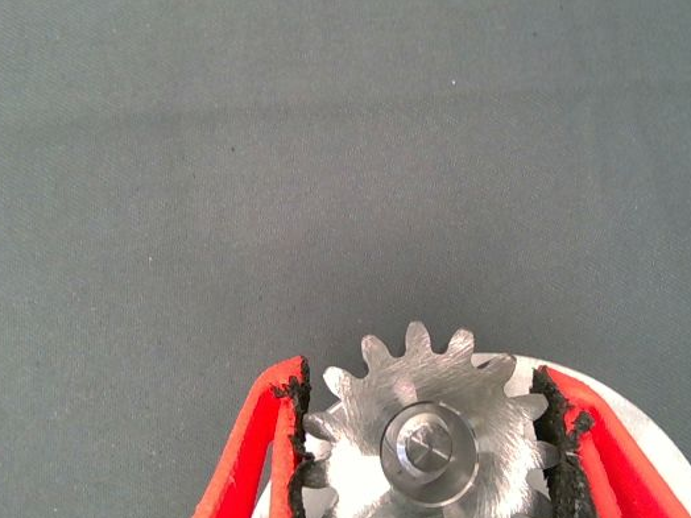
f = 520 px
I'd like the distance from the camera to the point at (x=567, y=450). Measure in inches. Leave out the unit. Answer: 3.0
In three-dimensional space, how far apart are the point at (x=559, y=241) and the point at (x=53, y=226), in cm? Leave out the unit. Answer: 14.9
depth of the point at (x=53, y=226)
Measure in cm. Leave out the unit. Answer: 15.0
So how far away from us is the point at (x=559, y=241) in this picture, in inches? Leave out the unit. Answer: 6.0
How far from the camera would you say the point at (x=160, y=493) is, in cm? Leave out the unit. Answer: 14.0
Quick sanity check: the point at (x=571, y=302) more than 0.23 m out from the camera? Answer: No.
